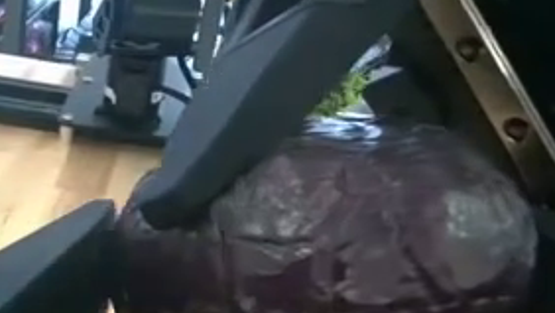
Judging by eye, the surface at (471, 166) is 3.8 inches from the camera.
Measured from the camera, the surface at (296, 34) is 3.6 inches away.
With the surface at (256, 138) set to zero depth, the surface at (148, 2) sits at 17.5 inches.
Straight-line distance, the surface at (71, 280) to the surface at (239, 60): 1.6 inches.
Relative to the camera, the surface at (282, 87) sits at a depth of 3.5 inches.
In camera coordinates, the surface at (239, 60) has a depth of 3.8 inches.
The photo places the surface at (71, 280) at a depth of 3.3 inches.
